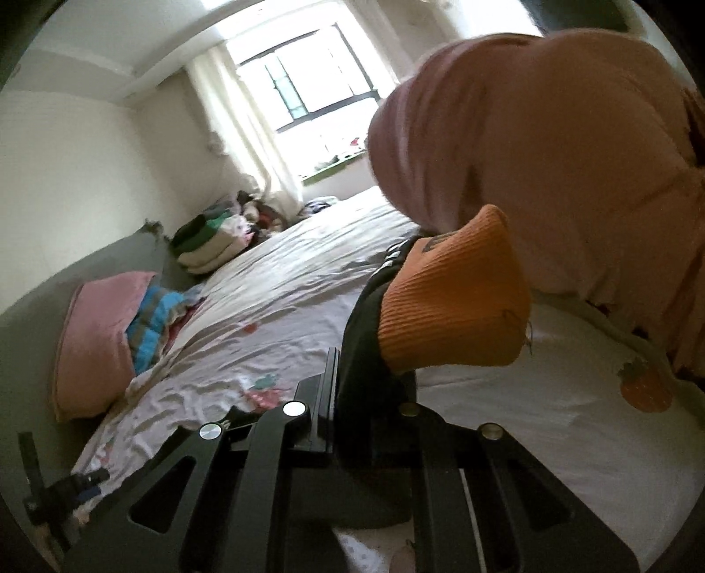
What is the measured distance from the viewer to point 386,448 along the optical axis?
0.06 m

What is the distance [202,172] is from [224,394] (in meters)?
2.65

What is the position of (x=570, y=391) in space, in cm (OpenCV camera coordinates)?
(20.6, 9.4, 17.6)

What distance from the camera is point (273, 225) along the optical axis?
2.19 meters

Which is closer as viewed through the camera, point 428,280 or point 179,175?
point 428,280

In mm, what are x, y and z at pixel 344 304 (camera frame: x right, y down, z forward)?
(-10, 27, 524)

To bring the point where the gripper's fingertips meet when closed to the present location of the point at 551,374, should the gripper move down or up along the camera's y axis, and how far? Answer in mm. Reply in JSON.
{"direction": "down", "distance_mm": 46}

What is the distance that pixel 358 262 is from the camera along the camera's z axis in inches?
24.93

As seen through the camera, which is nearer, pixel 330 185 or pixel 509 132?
pixel 509 132

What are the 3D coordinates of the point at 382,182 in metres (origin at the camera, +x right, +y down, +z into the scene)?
(0.059, -0.196, 0.464)

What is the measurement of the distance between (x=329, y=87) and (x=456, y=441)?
367.9 cm

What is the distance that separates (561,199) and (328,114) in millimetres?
3429

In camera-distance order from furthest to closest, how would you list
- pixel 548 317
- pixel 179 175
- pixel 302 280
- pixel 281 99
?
pixel 281 99, pixel 179 175, pixel 302 280, pixel 548 317

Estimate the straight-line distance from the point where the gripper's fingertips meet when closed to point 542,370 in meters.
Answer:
0.21

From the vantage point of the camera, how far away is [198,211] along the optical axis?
2.43 metres

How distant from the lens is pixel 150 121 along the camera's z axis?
1.90m

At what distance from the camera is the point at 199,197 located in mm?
2381

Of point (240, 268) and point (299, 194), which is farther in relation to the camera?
point (299, 194)

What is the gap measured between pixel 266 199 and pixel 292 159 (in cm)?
45.8

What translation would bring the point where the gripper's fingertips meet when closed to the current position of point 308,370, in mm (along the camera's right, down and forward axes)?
(-66, 89, 280)

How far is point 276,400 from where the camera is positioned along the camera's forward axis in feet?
1.25

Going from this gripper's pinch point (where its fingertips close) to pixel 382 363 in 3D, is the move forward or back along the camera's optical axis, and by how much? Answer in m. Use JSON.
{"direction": "back", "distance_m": 0.059}

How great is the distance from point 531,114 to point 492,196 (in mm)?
106

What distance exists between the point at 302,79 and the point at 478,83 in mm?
3474

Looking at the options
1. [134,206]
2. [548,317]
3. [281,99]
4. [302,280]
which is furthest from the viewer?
[281,99]

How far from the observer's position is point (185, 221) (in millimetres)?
2303

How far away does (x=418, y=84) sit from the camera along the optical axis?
262mm
